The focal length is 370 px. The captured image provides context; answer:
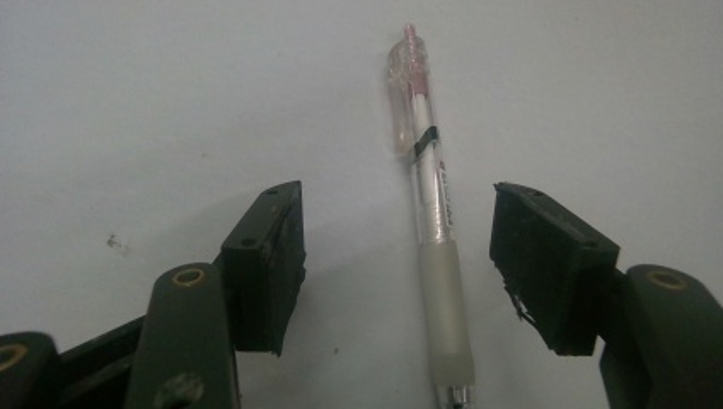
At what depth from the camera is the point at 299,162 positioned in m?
0.126

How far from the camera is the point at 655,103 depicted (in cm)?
16.3

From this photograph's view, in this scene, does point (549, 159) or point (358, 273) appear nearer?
point (358, 273)

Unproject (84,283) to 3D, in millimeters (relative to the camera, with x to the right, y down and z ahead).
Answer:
(-76, 22, 101)

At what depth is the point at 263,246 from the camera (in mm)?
68

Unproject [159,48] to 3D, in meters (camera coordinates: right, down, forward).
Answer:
(-0.076, -0.059, 0.139)

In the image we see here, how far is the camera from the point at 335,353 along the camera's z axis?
10.3 centimetres

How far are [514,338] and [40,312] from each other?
132mm

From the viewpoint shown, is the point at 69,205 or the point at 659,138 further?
the point at 659,138

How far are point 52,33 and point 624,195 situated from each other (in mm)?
222

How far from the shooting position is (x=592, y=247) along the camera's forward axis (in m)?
0.066

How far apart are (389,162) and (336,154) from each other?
1.9 cm

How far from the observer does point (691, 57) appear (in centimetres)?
18.0

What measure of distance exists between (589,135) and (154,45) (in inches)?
6.87

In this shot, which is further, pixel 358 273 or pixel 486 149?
pixel 486 149

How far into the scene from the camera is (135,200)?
0.113 m

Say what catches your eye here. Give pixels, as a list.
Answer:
- clear pen (430, 212)

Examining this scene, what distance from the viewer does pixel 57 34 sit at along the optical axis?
0.135m
